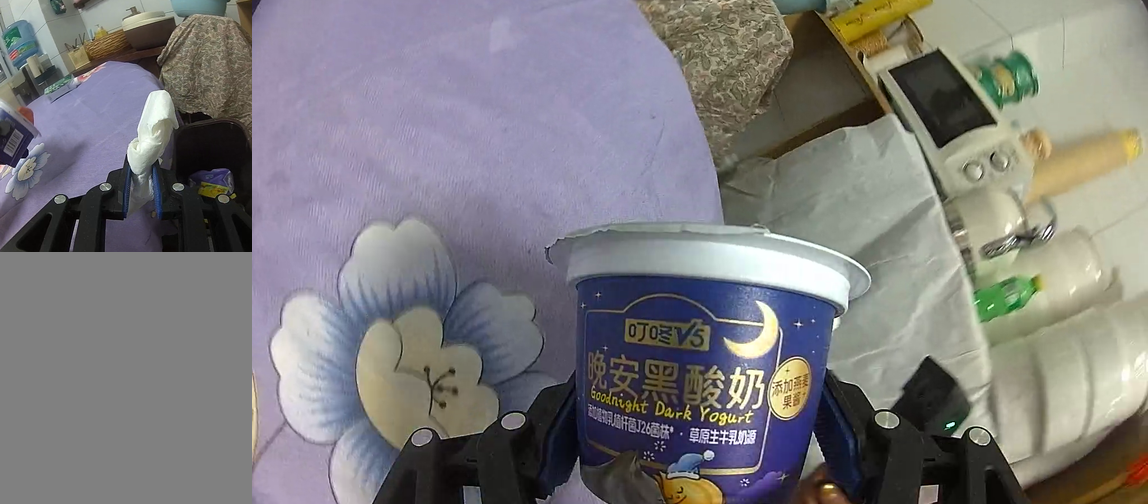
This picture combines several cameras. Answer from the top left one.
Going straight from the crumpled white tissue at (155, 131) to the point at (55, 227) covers 7.3 cm.
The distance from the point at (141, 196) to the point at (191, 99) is 71.9 cm.
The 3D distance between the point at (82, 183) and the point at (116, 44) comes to 81.0 cm.
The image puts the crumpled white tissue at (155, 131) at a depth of 8.5 cm.
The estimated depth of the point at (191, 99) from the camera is 71.4 cm.
